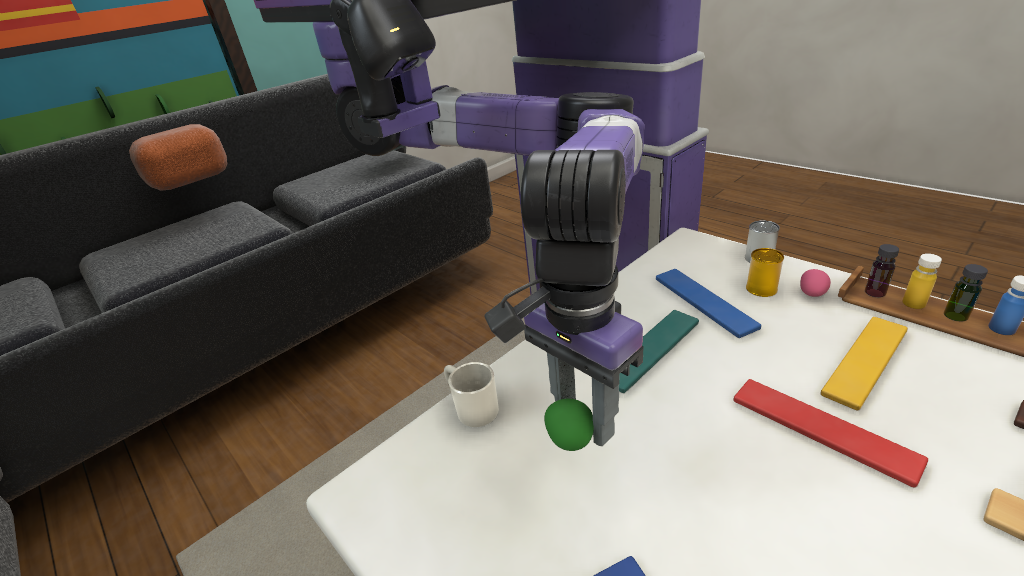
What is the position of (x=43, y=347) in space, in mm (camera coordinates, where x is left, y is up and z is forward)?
(1290, -164, 1427)

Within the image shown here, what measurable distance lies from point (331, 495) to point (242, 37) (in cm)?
234.4

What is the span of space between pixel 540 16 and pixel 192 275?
4.385ft

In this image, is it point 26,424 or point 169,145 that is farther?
point 169,145

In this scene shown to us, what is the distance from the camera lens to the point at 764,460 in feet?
2.155

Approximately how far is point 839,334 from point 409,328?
1.779 metres

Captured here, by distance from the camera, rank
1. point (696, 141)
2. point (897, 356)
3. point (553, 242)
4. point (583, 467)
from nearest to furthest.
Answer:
point (553, 242) → point (583, 467) → point (897, 356) → point (696, 141)

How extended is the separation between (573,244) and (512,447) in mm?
393

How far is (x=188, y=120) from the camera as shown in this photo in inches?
78.47

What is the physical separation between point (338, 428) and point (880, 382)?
5.379ft

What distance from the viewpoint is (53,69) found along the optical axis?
6.149ft

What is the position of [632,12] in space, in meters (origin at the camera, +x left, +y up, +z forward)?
(-0.243, 0.557, 1.047)

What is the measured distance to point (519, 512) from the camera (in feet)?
2.083

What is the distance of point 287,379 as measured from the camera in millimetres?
2113

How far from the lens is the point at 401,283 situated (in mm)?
2205

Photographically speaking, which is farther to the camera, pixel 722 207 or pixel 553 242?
pixel 722 207

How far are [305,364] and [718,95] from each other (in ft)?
10.025

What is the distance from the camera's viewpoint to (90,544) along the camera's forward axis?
5.148ft

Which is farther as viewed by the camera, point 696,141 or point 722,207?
point 722,207

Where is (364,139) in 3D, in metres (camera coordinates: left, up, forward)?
(0.246, 0.248, 0.865)

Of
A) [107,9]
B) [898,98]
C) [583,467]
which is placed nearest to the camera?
[583,467]

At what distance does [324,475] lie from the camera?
1.659m

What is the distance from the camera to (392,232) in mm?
2085
